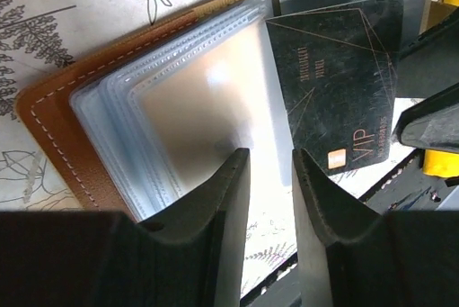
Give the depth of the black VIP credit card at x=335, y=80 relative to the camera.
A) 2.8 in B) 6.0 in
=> B)
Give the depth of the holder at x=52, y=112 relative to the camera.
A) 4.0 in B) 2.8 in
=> A)
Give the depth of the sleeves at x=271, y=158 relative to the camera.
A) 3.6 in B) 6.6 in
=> B)
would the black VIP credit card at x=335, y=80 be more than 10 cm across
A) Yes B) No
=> B)
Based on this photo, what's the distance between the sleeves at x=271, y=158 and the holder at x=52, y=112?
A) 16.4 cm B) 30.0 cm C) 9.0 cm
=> C)
